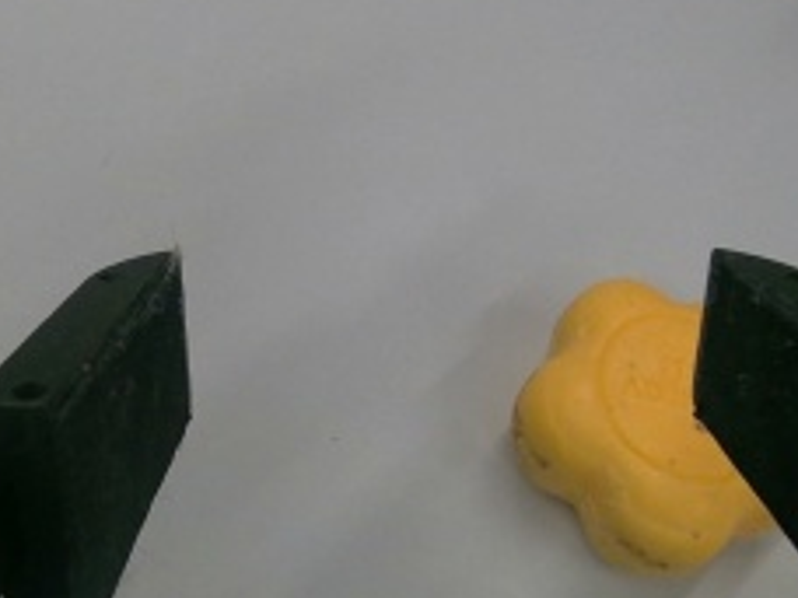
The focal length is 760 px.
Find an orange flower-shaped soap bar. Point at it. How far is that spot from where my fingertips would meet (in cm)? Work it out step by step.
Where the fingertips would meet: at (429, 306), depth ~ 11.4 cm
Orange flower-shaped soap bar: at (617, 452), depth ~ 15.4 cm
Forward = object depth - fingertip depth = 15.4 - 11.4 = 4.0 cm
Right of the fingertips ~ 4.2 cm
Down from the fingertips ~ 3.3 cm
Straight-line distance = sqrt(forward**2 + right**2 + down**2) = sqrt(4.0**2 + 4.2**2 + 3.3**2) = 6.7 cm
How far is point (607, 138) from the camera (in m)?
0.245
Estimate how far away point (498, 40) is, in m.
0.267
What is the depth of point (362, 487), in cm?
18.1
